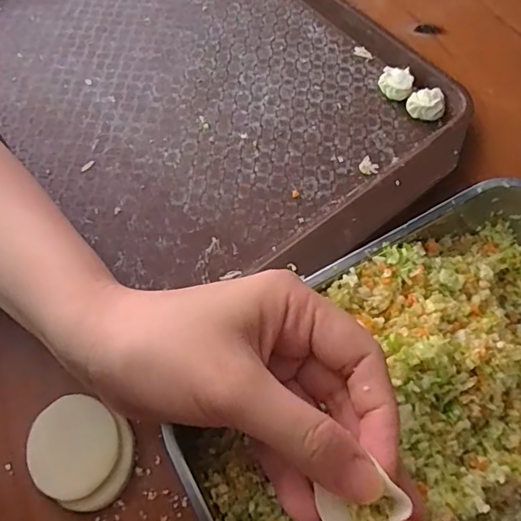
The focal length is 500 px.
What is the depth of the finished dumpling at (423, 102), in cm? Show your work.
Endpoints: (405, 104), (446, 104)
Physical size ≈ 3.0 cm
Size in pixels = 446 − 405 = 41 px
Depth = focal length × physical size ÷ size in pixels = 500 × 3.0 ÷ 41 = 36.6 cm
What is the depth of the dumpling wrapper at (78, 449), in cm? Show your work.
Endpoints: (72, 394), (72, 501)
Physical size ≈ 5.6 cm
Size in pixels = 501 − 394 = 107 px
Depth = focal length × physical size ÷ size in pixels = 500 × 5.6 ÷ 107 = 26.2 cm
